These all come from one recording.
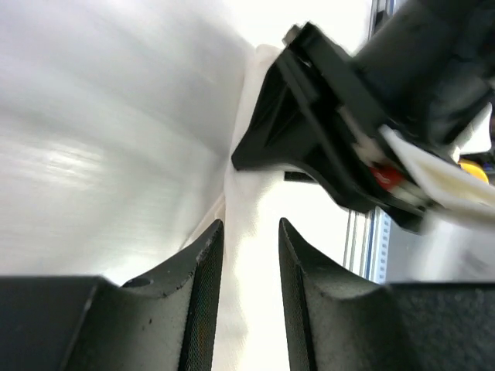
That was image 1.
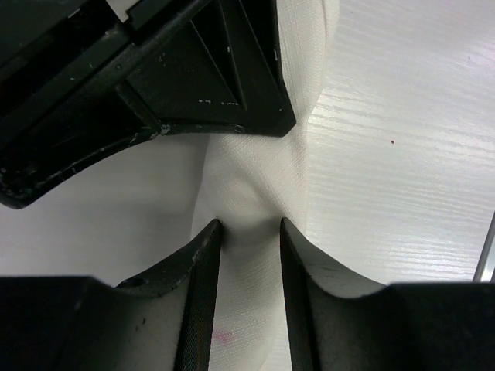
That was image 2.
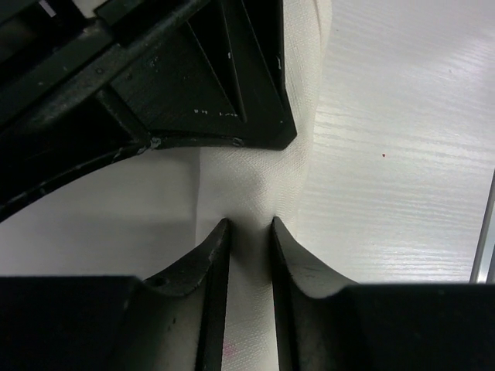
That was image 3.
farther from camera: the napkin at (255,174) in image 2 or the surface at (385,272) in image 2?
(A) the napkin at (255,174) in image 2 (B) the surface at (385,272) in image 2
B
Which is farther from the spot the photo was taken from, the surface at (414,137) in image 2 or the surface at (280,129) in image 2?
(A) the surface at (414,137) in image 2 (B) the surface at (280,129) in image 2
A
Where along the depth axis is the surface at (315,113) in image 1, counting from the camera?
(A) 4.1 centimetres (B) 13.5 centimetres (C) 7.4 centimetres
B
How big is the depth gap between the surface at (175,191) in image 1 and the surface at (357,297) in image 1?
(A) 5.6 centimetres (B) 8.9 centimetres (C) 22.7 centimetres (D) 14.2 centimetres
D
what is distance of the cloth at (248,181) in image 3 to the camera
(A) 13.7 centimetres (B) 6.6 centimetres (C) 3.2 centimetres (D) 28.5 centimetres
A
